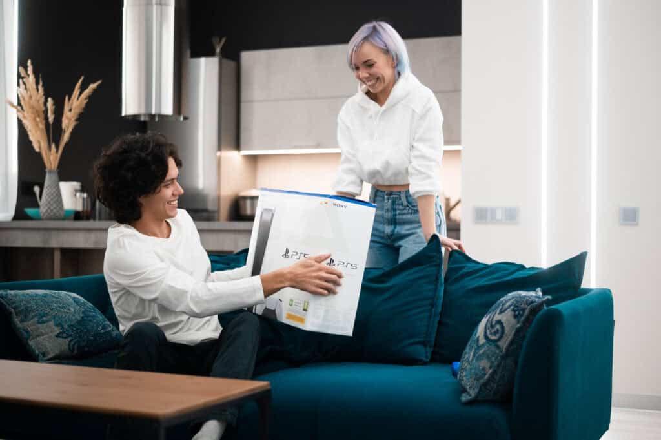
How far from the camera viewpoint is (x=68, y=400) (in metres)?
1.57

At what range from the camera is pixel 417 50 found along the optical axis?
643 centimetres

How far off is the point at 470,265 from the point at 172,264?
979mm

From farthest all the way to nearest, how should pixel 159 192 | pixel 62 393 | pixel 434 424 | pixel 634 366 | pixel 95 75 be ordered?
pixel 95 75 > pixel 634 366 > pixel 159 192 > pixel 434 424 > pixel 62 393

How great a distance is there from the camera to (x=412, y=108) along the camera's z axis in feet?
9.56

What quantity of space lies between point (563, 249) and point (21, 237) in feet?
10.9

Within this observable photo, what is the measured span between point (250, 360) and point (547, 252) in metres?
2.43

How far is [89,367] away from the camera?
6.36 ft

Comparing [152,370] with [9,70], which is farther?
[9,70]

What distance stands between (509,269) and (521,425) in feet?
2.57

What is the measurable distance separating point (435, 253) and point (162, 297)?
898mm

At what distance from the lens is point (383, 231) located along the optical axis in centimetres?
297

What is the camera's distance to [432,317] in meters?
2.65

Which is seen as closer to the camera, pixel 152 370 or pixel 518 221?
pixel 152 370

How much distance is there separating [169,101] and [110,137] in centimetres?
197

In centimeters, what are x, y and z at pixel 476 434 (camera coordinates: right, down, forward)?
(36, 53, 205)

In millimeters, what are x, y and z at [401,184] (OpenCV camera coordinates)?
(250, -126, 2971)

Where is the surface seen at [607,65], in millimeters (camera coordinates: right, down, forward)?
(1401, -780, 4238)

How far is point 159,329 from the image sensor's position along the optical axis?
2281mm

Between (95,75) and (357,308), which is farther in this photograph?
(95,75)

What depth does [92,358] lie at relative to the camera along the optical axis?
8.89 ft

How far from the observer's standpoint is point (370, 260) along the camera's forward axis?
3010 mm

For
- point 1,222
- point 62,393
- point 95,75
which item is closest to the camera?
point 62,393
